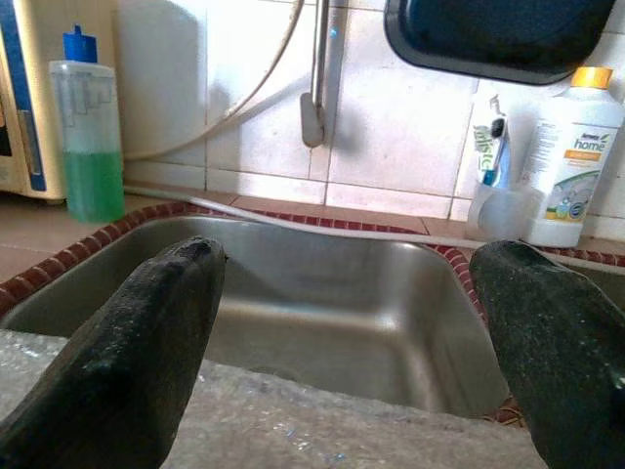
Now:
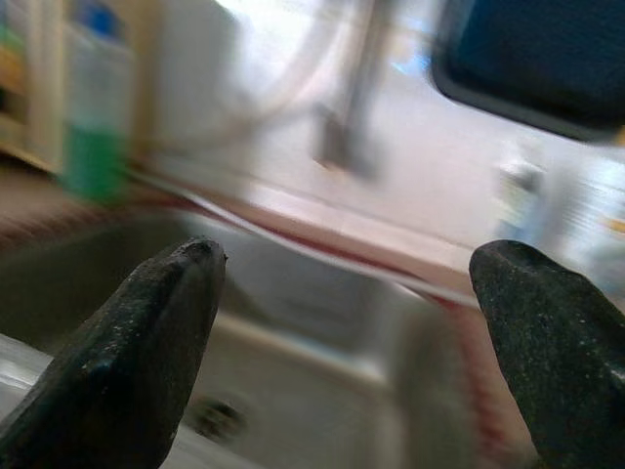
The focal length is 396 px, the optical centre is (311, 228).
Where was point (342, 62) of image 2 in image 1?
[308, 44]
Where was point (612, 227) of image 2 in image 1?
[570, 156]
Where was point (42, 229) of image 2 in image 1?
[69, 255]
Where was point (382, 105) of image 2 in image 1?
[352, 79]
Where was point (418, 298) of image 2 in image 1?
[421, 252]
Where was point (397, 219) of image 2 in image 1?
[384, 183]
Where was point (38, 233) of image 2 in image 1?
[68, 260]
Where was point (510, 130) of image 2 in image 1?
[472, 84]
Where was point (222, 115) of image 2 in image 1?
[199, 114]
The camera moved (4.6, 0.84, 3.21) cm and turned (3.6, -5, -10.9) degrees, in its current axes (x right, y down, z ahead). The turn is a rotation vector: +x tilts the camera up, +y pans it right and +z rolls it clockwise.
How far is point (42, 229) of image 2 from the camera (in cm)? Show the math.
Same point in image 1: (69, 255)
Lens distortion: small
Corrected for the turn = (69, 255) rotated by (-3.6, 5, 10.9) degrees = (110, 237)
Parallax in x = 110 − 42 = 68 px
Pixels from centre = 110 − 311 = -201 px
Depth = (focal length × move right − pixels from centre × move ahead) / parallax = (396 × 4.6 − (-201) × 3.21) / 68 = (1821.6 − (-645.21)) / 68 = 2466.81 / 68 = 36.3 cm
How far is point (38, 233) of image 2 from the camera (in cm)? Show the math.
Same point in image 1: (68, 260)
Lens distortion: small
Corrected for the turn = (68, 260) rotated by (-3.6, 5, 10.9) degrees = (109, 241)
Parallax in x = 109 − 38 = 71 px
Pixels from centre = 109 − 311 = -202 px
Depth = (focal length × move right − pixels from centre × move ahead) / parallax = (396 × 4.6 − (-202) × 3.21) / 71 = (1821.6 − (-648.42)) / 71 = 2470.02 / 71 = 34.8 cm
